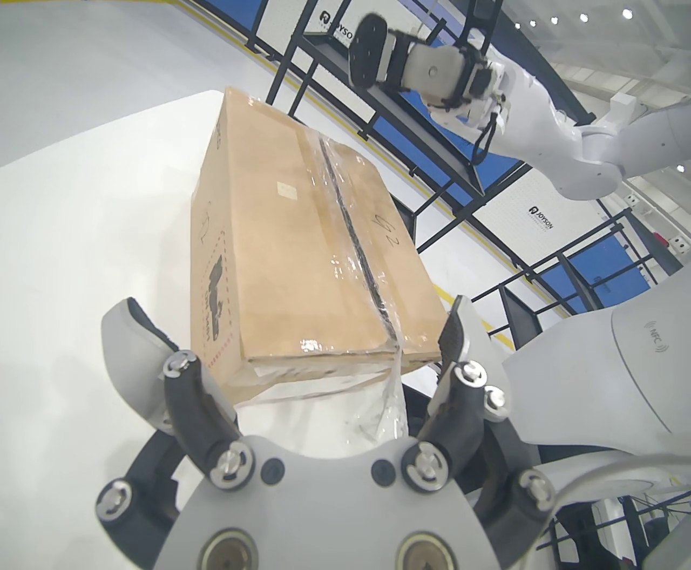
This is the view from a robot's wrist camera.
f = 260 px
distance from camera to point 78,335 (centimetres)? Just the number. 22.0
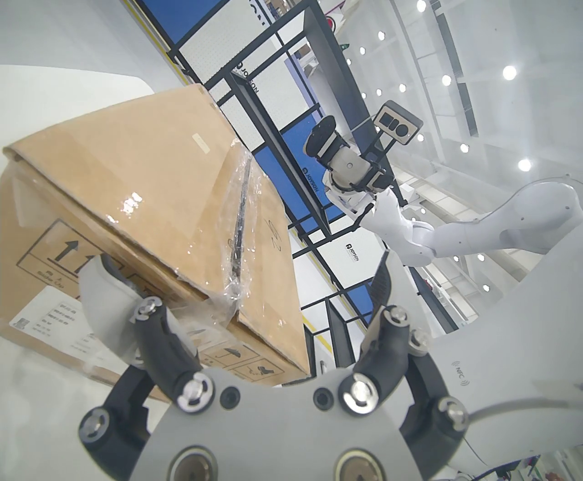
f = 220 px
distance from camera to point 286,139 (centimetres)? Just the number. 281.3
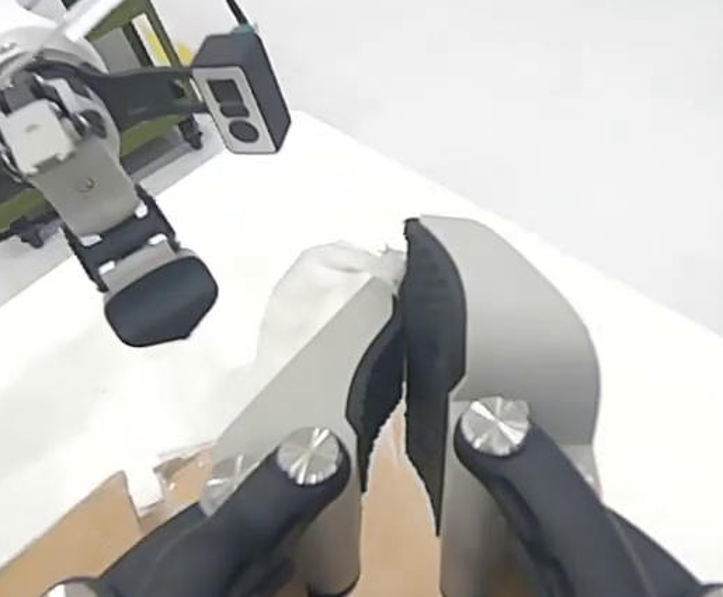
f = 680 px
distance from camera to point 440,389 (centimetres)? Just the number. 10.7
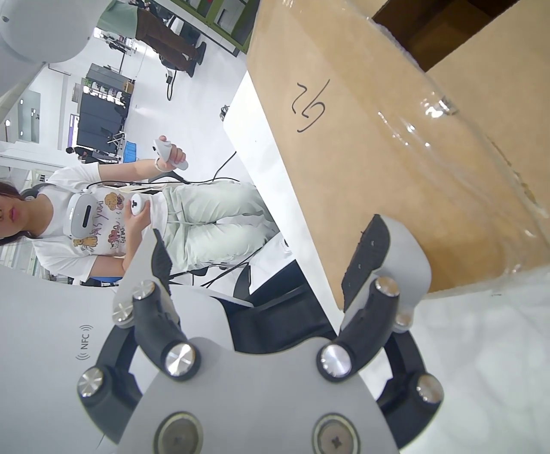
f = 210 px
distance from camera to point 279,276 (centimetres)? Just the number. 73.3
